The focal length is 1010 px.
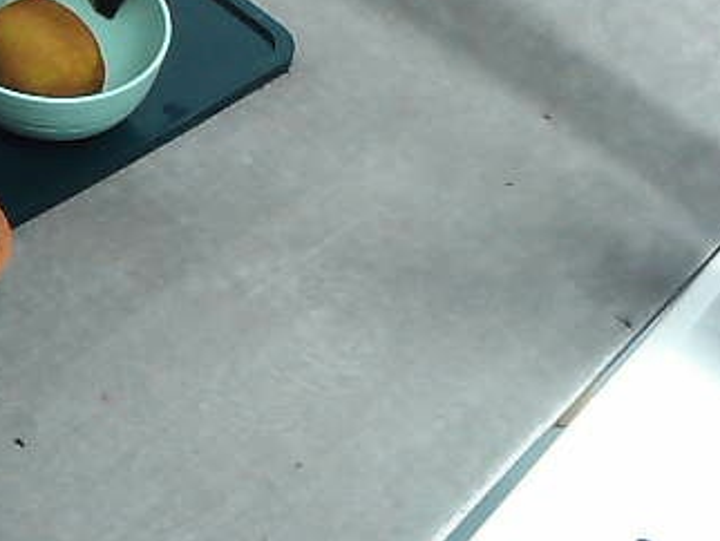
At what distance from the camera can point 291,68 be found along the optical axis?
2.053ft

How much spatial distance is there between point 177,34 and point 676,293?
325mm

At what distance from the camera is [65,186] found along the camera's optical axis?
51.4cm

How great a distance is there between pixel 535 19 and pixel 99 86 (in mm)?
329

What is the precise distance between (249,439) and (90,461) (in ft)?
0.233

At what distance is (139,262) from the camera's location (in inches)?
19.57

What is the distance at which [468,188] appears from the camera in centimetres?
59.5

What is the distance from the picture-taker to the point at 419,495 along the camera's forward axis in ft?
1.484

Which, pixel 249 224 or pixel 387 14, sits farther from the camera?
pixel 387 14

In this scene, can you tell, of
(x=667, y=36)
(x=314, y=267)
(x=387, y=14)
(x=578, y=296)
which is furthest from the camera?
(x=667, y=36)

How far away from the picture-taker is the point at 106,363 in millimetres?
453

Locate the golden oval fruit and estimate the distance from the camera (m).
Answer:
(41,48), 0.507 m

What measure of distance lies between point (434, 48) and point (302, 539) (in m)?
0.367

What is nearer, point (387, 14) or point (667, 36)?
point (387, 14)

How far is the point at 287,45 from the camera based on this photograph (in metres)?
0.628

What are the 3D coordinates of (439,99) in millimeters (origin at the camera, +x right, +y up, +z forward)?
(48, 105, 641)

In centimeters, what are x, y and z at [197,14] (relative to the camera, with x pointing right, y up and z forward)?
(-10.1, 15.9, 63.3)

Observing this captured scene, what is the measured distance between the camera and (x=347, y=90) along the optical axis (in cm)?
62.4
